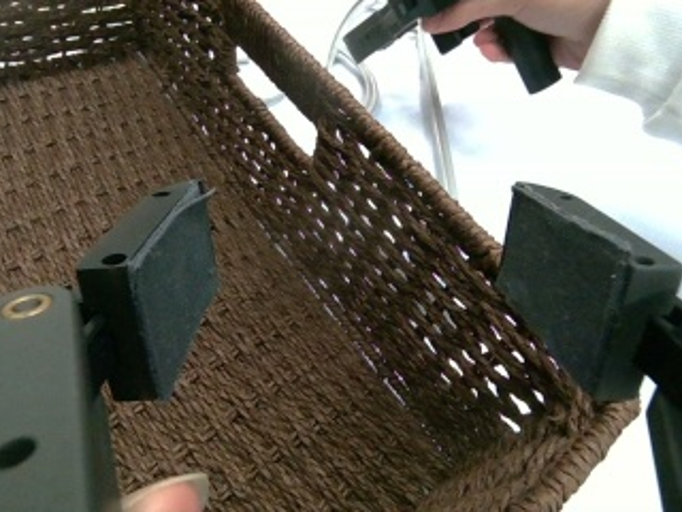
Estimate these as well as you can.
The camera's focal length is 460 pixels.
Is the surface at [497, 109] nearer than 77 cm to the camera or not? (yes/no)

Yes.

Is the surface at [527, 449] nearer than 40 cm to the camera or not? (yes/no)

Yes.

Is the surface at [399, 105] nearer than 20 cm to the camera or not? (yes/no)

No.

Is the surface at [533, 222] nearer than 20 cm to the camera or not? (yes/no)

Yes.

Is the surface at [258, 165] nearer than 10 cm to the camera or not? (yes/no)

No.

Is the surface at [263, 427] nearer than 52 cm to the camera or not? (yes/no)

Yes.

